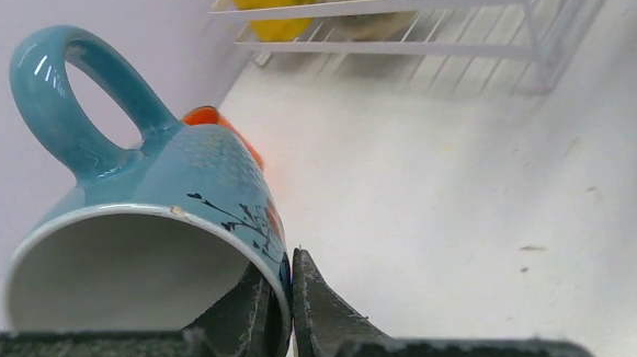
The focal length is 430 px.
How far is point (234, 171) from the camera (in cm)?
14.1
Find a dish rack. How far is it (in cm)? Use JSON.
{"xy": [519, 1], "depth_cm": 28.1}
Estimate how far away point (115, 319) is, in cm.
15.2
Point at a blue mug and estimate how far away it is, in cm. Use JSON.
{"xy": [168, 269], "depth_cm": 16.7}
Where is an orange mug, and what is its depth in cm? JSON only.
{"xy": [206, 115], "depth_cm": 48.0}
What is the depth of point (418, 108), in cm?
41.3
